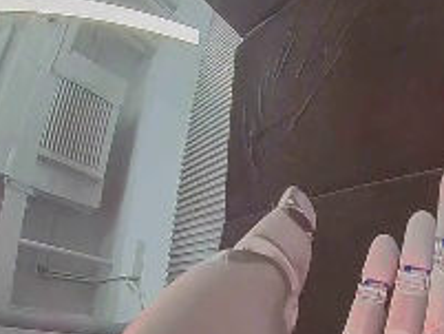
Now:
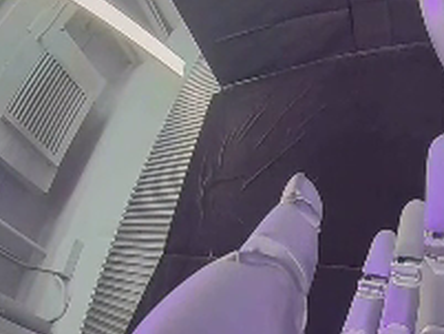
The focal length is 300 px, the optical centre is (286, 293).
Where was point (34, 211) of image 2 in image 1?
[91, 228]
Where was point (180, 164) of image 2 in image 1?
[220, 129]
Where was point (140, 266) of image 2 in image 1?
[205, 242]
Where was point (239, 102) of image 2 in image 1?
[266, 44]
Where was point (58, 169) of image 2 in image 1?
[104, 181]
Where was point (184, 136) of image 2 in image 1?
[217, 100]
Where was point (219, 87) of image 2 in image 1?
[241, 37]
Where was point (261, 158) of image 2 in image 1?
[304, 90]
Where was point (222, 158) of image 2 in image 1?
[262, 105]
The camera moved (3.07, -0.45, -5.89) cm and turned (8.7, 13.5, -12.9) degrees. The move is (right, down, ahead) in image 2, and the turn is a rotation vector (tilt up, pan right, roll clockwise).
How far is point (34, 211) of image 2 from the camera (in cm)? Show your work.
In image 1: (91, 228)
Lens distortion: too large to triangulate
Depth by eye ≈ 160.6 cm
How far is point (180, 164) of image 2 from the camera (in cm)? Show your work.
In image 1: (220, 129)
Lens distortion: too large to triangulate
Depth by eye ≈ 130.5 cm
